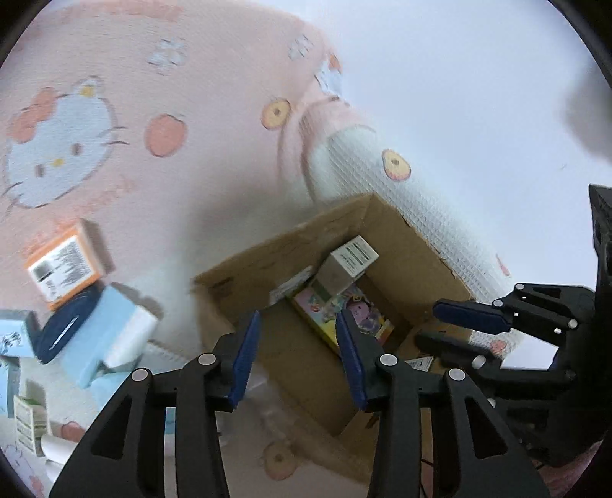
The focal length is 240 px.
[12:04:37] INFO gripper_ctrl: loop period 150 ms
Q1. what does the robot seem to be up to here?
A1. packing or unpacking small items with a cardboard box

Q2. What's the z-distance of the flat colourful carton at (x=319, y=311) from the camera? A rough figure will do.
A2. Roughly 36 cm.

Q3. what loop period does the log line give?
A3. the log line gives a loop period of 150 ms.

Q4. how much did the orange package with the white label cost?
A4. i can't tell what it cost from the photo.

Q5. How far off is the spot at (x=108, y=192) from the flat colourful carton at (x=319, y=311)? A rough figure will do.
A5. Roughly 37 cm.

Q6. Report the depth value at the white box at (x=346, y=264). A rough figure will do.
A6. Roughly 31 cm.

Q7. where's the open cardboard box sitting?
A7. it's on a pink and white cloth with a hello kitty design.

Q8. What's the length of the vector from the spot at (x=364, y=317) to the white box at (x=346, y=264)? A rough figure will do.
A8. Roughly 12 cm.

